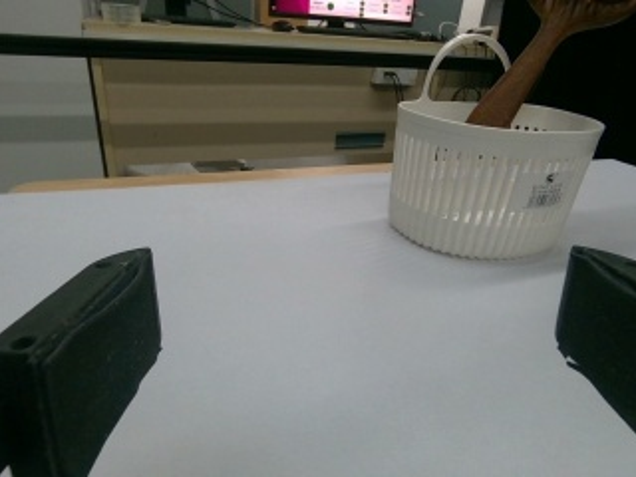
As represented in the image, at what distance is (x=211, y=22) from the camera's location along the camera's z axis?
151.1cm

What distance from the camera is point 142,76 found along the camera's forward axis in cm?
128.1

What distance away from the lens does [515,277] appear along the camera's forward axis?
0.316 meters

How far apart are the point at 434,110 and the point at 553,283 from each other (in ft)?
0.559

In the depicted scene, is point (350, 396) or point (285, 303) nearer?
point (350, 396)

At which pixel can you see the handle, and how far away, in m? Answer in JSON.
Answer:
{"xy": [511, 90], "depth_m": 0.343}

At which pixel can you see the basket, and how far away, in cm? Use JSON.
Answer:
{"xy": [485, 183], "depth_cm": 30.3}

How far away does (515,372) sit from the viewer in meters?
0.225

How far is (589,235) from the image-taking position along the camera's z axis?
15.56 inches

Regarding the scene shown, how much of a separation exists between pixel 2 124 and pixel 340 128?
1.064 m

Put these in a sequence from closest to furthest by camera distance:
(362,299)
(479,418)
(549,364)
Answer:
(479,418) < (549,364) < (362,299)

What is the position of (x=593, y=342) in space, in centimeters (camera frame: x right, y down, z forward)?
(5.4, 2.0, 8.4)

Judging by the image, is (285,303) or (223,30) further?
(223,30)

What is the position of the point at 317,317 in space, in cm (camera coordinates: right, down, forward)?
(-0.1, 4.7, 25.7)

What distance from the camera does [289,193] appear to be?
0.437 metres

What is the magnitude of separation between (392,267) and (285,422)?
15.9cm

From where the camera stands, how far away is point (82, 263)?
29.0 cm

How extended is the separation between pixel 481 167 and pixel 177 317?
221 millimetres

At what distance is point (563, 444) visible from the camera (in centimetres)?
18.7
